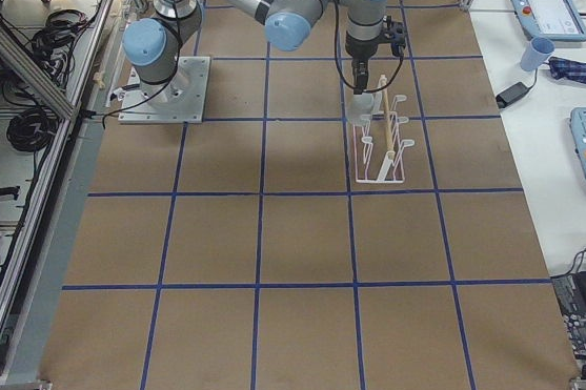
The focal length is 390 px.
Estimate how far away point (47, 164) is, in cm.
183.5
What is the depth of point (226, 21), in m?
1.38
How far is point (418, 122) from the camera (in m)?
1.17
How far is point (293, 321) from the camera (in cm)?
90.9
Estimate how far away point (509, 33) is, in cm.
145.2
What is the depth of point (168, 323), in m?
0.91
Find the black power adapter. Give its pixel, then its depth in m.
(508, 96), 1.279 m
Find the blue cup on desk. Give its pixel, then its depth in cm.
(539, 48), 130.1 cm
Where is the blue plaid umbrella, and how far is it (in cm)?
(559, 67), 133.2 cm
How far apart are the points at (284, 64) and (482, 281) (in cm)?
84.5
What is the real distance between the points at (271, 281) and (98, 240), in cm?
46.3
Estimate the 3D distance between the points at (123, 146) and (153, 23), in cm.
36.6
